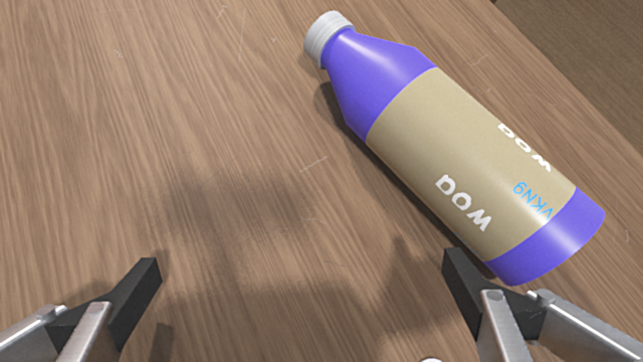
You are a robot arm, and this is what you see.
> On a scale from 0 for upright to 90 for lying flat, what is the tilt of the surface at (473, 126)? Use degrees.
79
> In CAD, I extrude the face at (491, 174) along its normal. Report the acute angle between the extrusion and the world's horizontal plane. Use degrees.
55
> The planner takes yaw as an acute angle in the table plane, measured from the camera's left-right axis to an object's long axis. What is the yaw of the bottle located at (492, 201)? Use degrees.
48
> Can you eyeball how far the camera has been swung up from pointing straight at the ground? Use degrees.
32
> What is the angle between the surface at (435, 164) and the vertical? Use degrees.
27
